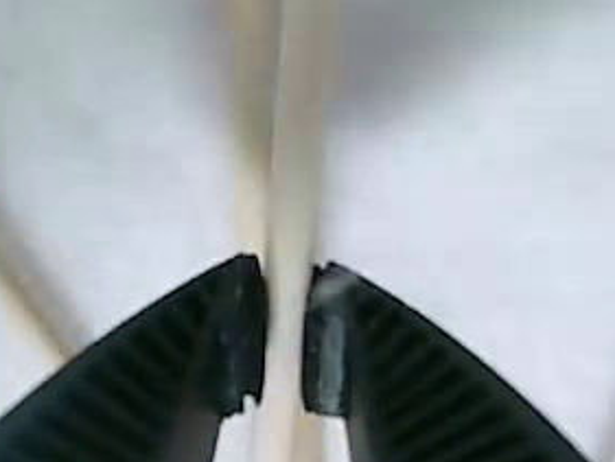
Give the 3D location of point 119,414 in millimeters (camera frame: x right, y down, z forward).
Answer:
(-19, 19, 105)

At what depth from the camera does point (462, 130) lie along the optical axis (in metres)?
0.143

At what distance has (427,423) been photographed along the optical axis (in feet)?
0.346

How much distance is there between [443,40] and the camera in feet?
0.447

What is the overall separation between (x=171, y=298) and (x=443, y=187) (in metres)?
0.045

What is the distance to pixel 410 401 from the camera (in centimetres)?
10.9

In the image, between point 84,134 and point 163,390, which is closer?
point 163,390

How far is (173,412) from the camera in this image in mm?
106

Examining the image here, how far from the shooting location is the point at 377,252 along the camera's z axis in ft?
0.496

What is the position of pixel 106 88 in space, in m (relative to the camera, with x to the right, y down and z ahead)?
(-0.028, -0.020, 0.138)

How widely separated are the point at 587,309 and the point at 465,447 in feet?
0.207

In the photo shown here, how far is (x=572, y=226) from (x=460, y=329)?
2.4 centimetres

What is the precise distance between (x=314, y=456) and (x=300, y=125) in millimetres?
57

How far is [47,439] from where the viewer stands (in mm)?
100

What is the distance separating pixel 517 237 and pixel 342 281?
3.4 centimetres

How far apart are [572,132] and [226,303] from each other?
0.057 m

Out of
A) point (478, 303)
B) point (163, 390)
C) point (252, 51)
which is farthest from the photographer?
point (478, 303)

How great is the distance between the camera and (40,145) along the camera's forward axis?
0.141 metres

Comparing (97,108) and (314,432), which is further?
(314,432)

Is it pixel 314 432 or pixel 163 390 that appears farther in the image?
pixel 314 432

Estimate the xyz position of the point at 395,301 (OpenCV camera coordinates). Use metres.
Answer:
(0.011, 0.009, 0.127)

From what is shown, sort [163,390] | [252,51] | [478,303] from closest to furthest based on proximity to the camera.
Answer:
[163,390], [252,51], [478,303]

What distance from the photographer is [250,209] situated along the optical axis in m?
0.147
